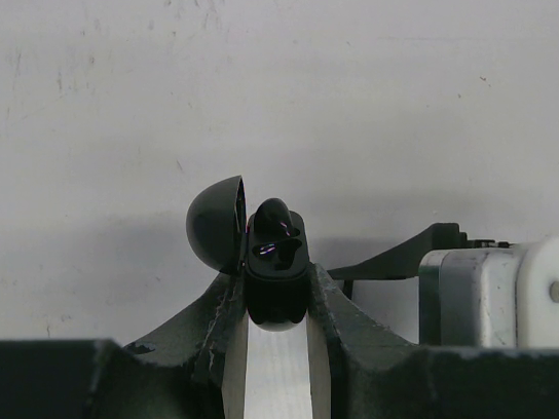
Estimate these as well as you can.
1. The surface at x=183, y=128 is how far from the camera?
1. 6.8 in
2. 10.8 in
2
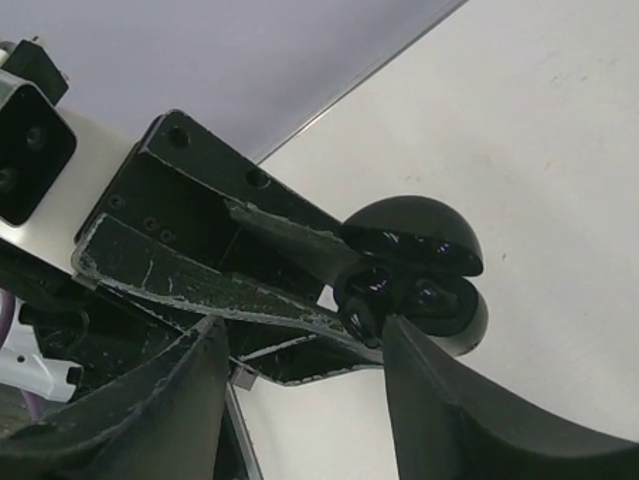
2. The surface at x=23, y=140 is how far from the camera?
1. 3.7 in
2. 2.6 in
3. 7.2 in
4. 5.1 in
3
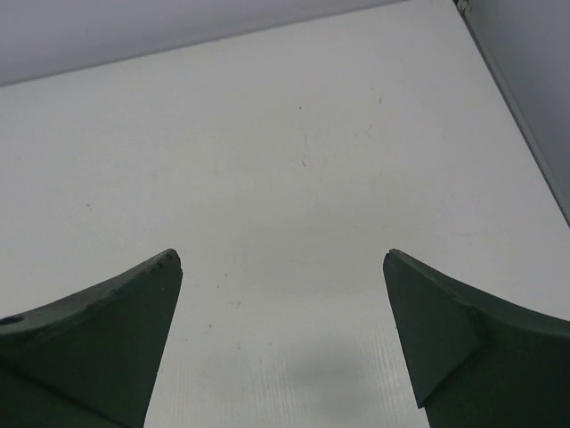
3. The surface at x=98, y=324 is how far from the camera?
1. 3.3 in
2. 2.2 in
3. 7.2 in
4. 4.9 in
1
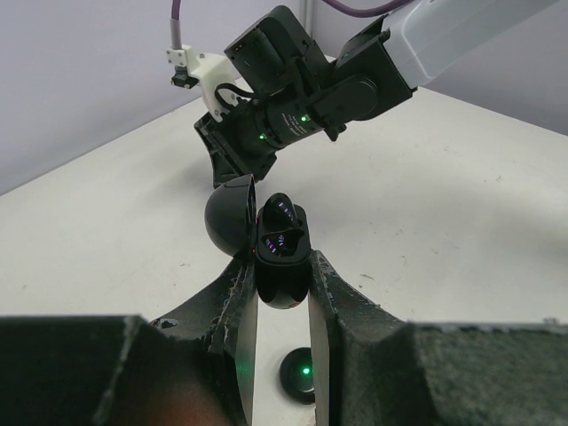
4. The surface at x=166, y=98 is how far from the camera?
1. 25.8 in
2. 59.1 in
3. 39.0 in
1
